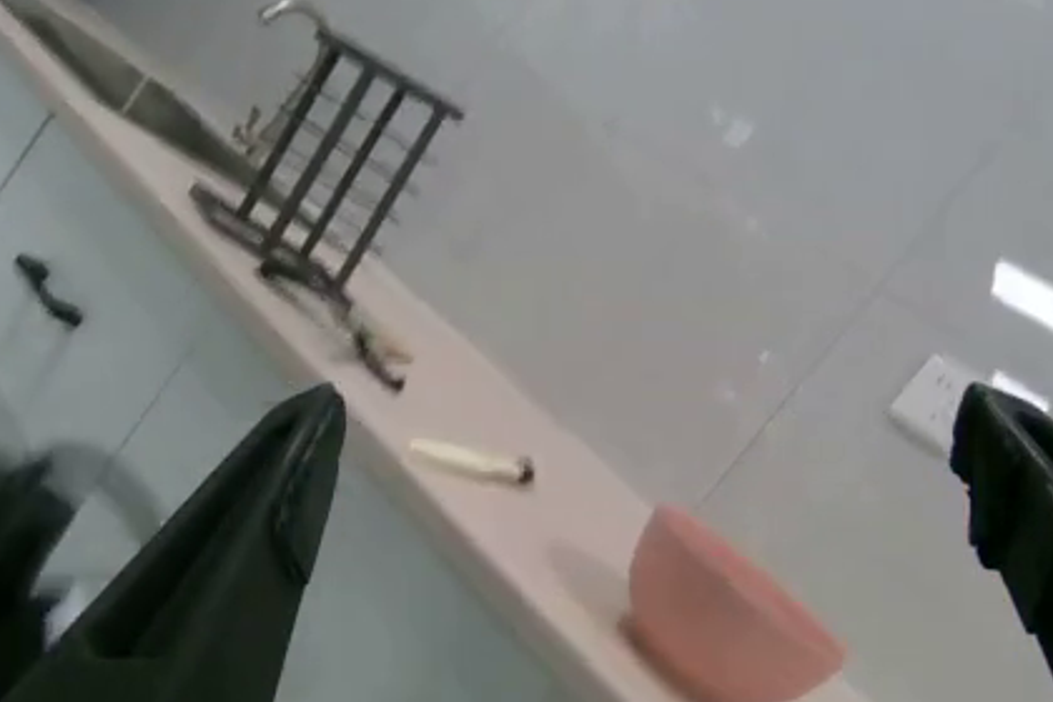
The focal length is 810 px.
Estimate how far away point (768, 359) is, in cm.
104.7
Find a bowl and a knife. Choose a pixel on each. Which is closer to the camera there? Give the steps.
Bowl: at (728, 628), depth: about 43.0 cm
Knife: at (467, 460), depth: about 54.9 cm
Depths: 43.0 < 54.9
Answer: bowl
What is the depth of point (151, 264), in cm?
68.8
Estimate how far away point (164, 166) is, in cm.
80.0
